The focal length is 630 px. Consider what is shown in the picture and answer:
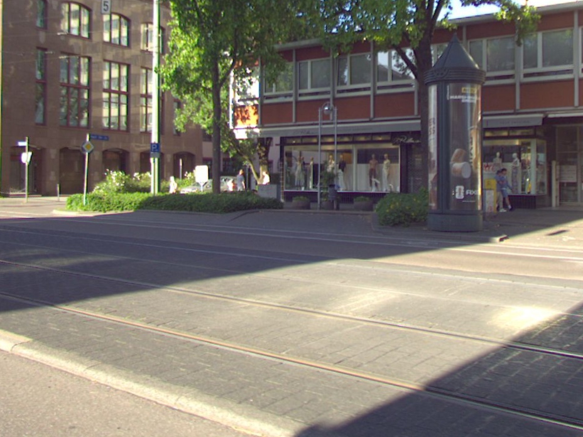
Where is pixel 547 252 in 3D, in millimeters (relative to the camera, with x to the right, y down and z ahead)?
(5403, 694, 13143)

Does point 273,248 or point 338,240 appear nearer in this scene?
point 273,248

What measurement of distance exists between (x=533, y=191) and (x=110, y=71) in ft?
115

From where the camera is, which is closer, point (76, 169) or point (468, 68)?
point (468, 68)

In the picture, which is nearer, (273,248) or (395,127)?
(273,248)

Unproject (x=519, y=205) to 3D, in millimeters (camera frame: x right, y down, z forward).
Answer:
(9962, -556, 27015)

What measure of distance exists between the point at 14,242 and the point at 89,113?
36314mm

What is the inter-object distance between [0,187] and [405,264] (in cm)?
3819

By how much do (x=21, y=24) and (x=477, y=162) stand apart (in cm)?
3686

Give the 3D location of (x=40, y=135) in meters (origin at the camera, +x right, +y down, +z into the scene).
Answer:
(-17.67, -5.74, 44.54)

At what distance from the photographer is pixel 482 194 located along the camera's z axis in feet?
56.9

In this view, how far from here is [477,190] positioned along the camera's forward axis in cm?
1699

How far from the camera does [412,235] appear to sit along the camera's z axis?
16976mm

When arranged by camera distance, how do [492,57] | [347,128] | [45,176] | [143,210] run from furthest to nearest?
[45,176]
[347,128]
[143,210]
[492,57]

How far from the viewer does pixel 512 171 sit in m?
28.0

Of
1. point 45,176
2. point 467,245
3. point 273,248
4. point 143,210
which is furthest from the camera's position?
point 45,176

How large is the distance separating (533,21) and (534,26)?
396 millimetres

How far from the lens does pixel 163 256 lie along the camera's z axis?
36.3 ft

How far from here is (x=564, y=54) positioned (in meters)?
23.9

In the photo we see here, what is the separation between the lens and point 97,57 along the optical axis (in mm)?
47890

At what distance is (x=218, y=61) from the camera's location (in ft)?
97.2

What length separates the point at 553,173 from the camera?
93.8 feet

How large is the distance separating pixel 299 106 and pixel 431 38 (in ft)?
31.6
